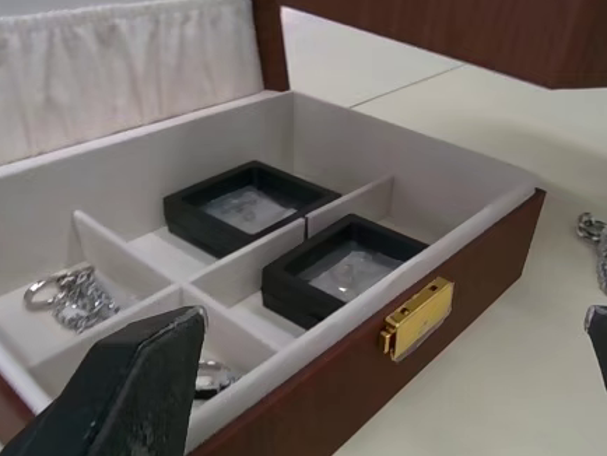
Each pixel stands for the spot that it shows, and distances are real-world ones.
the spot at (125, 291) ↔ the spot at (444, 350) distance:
145 mm.
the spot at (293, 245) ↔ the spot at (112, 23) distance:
140 mm.
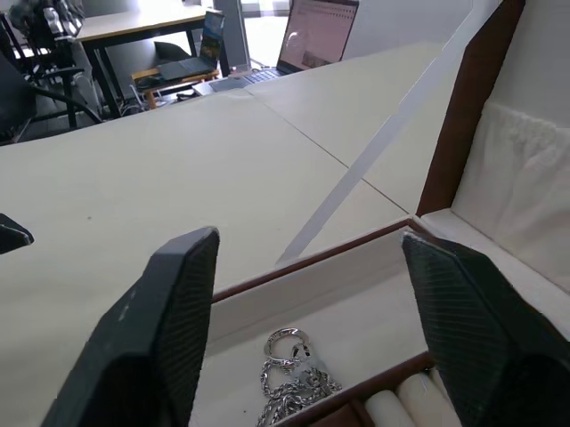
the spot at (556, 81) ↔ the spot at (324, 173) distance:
213 mm.
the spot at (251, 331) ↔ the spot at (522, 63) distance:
166 mm.
